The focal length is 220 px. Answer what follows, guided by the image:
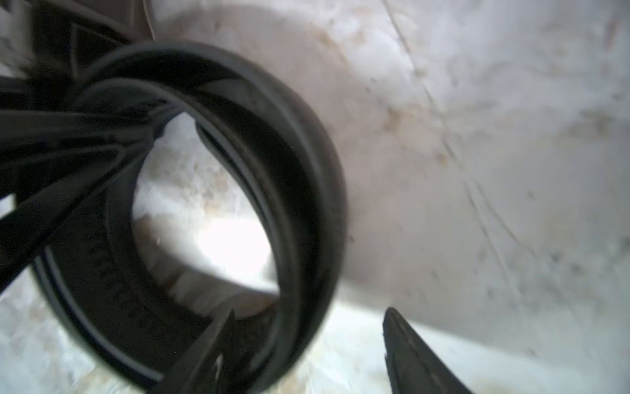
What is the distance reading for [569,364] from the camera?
90 mm

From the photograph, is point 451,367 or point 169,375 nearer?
point 169,375

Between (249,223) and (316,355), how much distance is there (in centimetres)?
7.4

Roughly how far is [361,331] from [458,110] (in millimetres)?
99

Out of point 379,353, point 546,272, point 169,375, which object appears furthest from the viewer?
point 379,353

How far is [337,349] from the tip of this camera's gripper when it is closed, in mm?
33

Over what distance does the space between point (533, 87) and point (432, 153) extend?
36 millimetres

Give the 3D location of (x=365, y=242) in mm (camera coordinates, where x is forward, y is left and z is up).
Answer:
(98, -24, -19)

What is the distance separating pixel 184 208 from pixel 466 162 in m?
0.130

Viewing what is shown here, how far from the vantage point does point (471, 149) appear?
82 mm

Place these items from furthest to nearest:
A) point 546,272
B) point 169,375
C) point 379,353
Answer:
point 379,353 → point 546,272 → point 169,375

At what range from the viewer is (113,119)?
82mm

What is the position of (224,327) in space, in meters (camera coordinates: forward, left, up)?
(0.082, 0.032, -0.045)

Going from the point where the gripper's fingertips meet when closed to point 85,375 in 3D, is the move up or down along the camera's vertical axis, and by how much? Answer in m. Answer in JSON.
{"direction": "down", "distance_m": 0.077}

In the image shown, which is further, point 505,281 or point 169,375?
point 505,281

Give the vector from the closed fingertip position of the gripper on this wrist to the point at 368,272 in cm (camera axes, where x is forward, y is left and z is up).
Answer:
(0.6, -2.6, 1.8)

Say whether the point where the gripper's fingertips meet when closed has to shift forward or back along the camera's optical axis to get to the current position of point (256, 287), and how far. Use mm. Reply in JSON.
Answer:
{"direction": "forward", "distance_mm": 21}

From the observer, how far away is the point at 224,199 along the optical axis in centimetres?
10.9

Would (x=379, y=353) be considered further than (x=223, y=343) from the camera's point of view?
Yes

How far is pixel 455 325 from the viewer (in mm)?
97

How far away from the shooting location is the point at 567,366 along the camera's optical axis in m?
0.091

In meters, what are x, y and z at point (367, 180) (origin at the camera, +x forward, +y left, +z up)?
(0.092, -0.024, 0.006)

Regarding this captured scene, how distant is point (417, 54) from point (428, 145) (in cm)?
3.1

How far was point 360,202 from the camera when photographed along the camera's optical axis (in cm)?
9.5

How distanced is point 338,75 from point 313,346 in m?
0.122

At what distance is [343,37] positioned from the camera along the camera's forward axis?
3.28 inches

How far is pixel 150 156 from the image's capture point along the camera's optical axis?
113 millimetres
